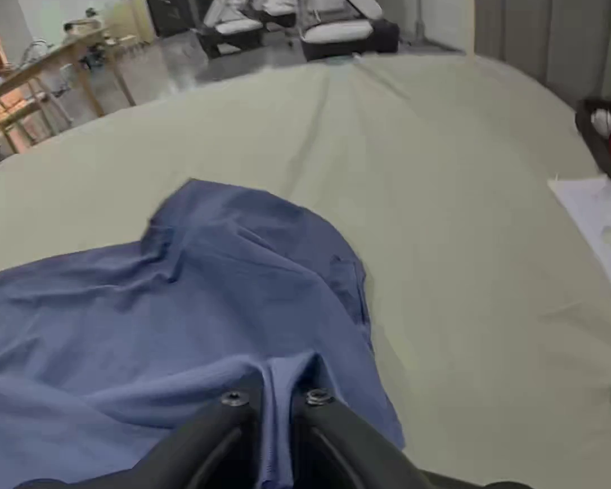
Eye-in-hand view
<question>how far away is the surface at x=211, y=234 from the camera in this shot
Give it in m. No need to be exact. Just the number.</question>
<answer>0.26</answer>
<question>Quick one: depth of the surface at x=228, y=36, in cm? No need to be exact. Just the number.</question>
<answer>282</answer>
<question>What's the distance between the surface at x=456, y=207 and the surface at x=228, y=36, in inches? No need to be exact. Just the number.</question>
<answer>135</answer>
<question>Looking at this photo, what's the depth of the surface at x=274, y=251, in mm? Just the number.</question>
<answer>264</answer>
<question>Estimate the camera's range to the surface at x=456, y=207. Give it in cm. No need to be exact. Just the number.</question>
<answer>32</answer>
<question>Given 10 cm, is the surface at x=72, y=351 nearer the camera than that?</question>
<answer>nope</answer>
